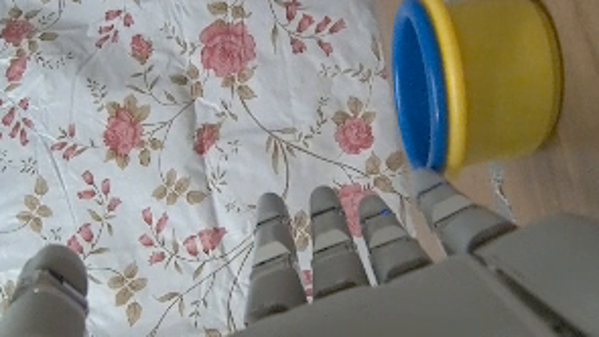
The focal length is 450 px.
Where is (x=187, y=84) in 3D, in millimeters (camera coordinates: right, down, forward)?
(-157, -108, 624)

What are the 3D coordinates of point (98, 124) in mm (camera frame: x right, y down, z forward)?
(-279, -55, 610)

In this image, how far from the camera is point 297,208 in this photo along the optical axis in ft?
1.817

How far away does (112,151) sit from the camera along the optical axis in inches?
23.68

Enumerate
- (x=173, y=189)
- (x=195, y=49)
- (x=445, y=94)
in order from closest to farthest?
(x=445, y=94)
(x=173, y=189)
(x=195, y=49)

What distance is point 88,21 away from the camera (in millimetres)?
665

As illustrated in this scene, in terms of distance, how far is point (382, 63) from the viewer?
0.588m

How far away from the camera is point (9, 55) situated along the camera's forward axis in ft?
2.122

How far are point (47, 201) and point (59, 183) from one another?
0.091 ft

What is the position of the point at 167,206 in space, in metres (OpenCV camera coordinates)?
(-0.173, 0.045, 0.577)

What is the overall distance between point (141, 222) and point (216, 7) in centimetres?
29.6

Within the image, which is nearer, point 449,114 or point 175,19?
point 449,114

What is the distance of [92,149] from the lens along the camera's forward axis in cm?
60.5

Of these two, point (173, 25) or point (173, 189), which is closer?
point (173, 189)

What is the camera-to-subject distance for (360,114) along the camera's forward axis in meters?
0.576

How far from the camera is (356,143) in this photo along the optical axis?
0.567 metres

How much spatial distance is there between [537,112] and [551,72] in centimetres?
1.5

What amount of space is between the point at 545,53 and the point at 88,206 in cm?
56.2

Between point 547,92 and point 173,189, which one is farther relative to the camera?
point 173,189

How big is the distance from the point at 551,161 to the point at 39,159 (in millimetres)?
623

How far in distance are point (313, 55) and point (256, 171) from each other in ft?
0.530

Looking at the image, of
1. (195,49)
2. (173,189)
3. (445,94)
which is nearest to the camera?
(445,94)

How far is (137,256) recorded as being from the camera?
56.5 centimetres
